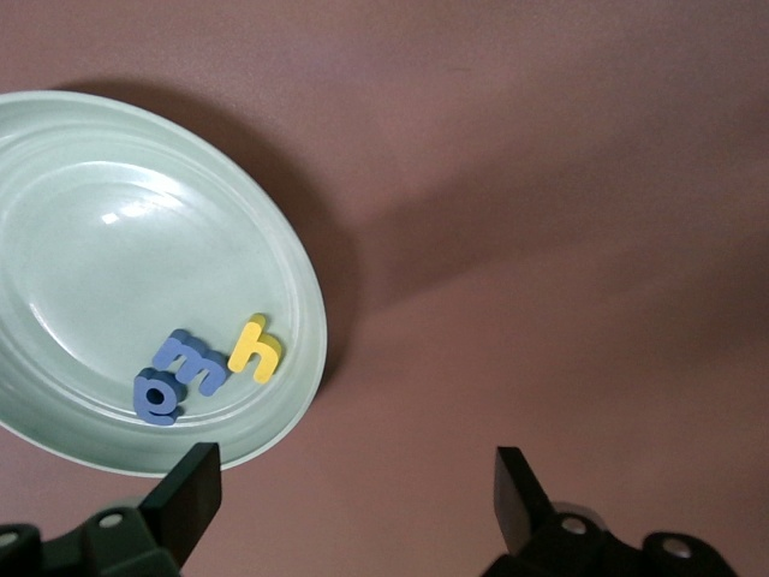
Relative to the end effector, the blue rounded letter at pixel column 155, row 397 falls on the left.
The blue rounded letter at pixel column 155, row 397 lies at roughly 10.2 in from the camera.
